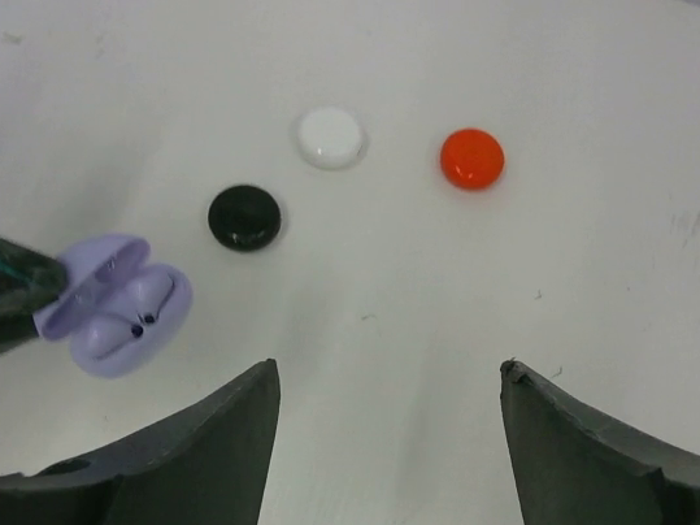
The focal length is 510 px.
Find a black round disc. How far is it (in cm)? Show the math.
Position in the image: (244, 217)
Edges: (208, 218), (281, 218)
Span in the image = 281 - 208 = 73 px
True span ≈ 4.9 cm
Distance from the camera = focal length * true span / span in the image = 510 * 4.9 / 73 = 34.2 cm
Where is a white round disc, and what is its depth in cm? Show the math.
Position in the image: (331, 138)
Edges: (296, 138), (365, 138)
Span in the image = 365 - 296 = 69 px
True span ≈ 5.1 cm
Distance from the camera = focal length * true span / span in the image = 510 * 5.1 / 69 = 37.7 cm
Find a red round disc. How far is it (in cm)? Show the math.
Position in the image: (472, 157)
Edges: (439, 159), (504, 159)
Span in the image = 504 - 439 = 65 px
True span ≈ 4.9 cm
Distance from the camera = focal length * true span / span in the image = 510 * 4.9 / 65 = 38.4 cm
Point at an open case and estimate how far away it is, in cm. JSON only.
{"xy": [78, 280], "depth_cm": 16.5}
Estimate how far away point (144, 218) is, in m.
0.354
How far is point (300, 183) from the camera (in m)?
0.375
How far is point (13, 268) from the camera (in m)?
0.160
